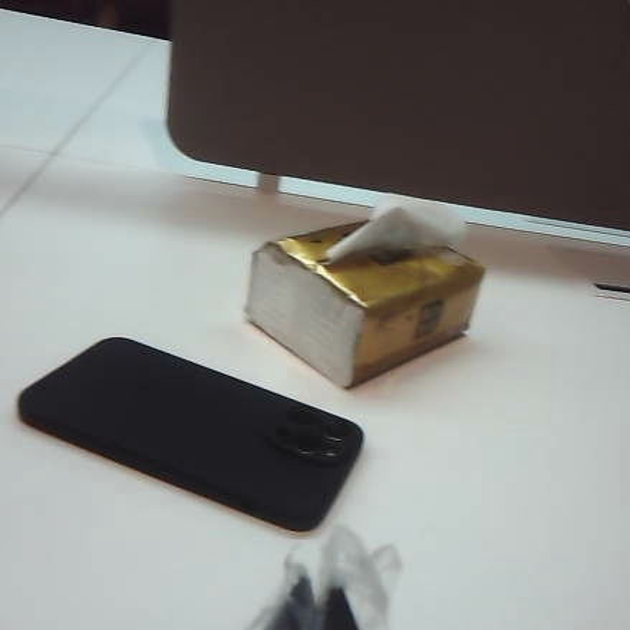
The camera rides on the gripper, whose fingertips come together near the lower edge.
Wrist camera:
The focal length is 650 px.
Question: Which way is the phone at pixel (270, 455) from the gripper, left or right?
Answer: Left

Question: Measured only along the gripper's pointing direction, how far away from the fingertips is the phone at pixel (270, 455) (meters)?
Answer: 0.188 m

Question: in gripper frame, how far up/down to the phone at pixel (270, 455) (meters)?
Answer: 0.122 m down

